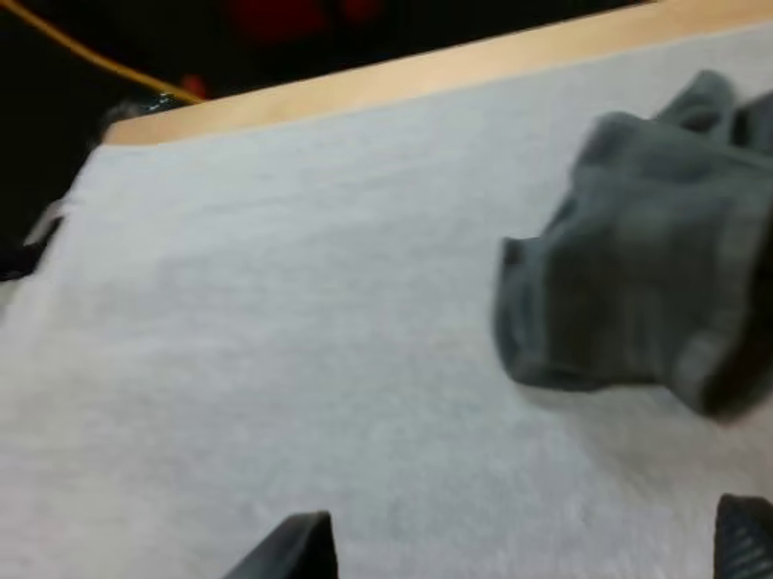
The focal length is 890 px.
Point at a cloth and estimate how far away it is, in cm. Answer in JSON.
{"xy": [738, 227], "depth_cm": 43.6}
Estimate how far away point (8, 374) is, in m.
0.725
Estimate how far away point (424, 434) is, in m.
0.506
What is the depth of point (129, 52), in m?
1.218
